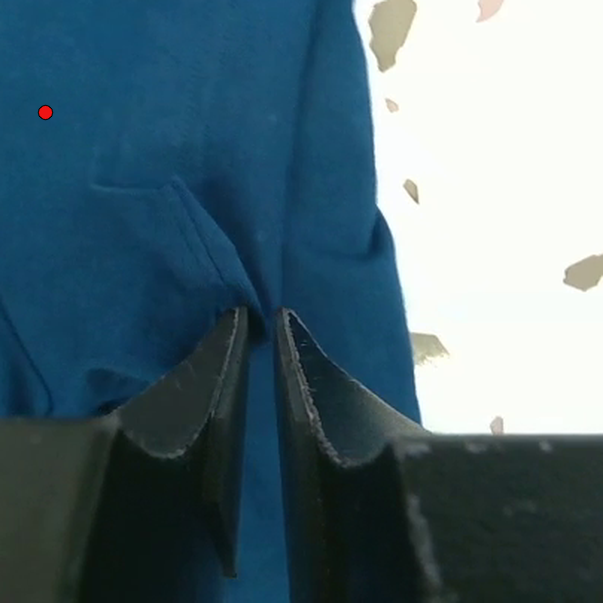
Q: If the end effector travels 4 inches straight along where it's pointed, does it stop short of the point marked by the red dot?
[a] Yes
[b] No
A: [b]
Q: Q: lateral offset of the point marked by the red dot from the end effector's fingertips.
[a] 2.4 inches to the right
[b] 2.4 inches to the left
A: [b]
